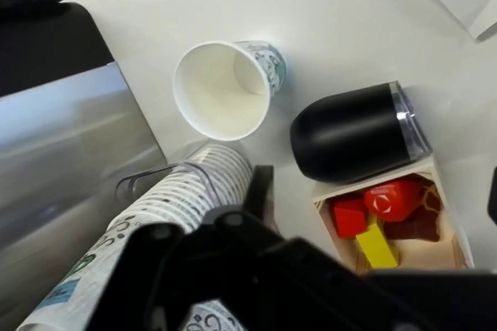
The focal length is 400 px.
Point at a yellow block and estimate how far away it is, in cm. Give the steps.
Location: (375, 248)
Opposite edges: (364, 253), (387, 240)
Apparent size = √((387 - 364)² + (253 - 240)²) = 26 px
Physical size ≈ 3.1 cm
Depth = focal length · physical size / apparent size = 400 · 3.1 / 26 = 47.7 cm
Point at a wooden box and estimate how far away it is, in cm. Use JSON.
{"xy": [406, 170], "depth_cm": 39.0}
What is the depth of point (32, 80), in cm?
38.7
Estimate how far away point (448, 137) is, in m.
0.44
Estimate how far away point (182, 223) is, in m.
0.36
